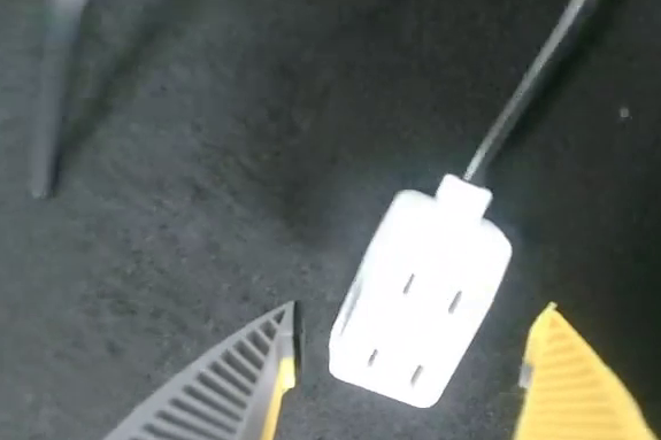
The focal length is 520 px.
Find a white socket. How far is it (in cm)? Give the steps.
Position in the image: (430, 275)
Opposite edges: (376, 392), (471, 184)
Apparent size = √((471 − 376)² + (392 − 184)²) = 229 px
Physical size ≈ 5.5 cm
Distance = focal length × physical size / apparent size = 520 × 5.5 / 229 = 12.5 cm
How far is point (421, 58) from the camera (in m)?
0.122
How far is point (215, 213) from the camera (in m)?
0.138
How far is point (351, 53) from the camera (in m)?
0.123
